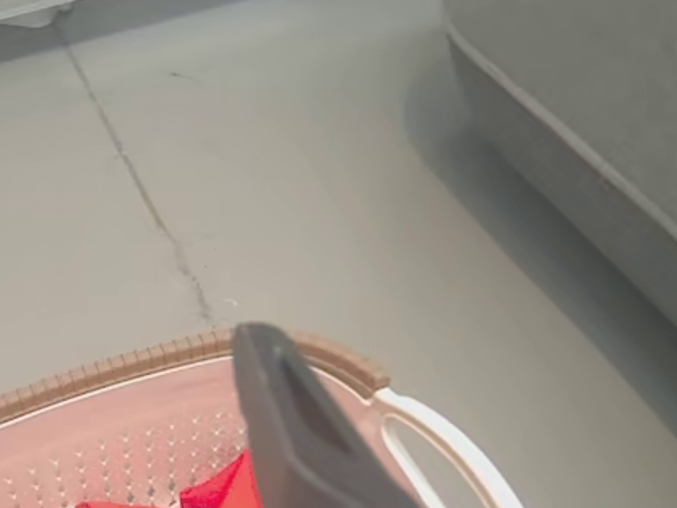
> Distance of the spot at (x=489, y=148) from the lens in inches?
approx. 29.2 in
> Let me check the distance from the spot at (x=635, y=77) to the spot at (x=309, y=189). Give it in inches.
approx. 10.0 in
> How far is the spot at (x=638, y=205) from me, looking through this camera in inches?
approx. 21.0 in
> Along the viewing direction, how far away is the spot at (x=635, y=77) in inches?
approx. 20.1 in
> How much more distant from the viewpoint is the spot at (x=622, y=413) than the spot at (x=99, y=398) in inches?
approx. 8.7 in
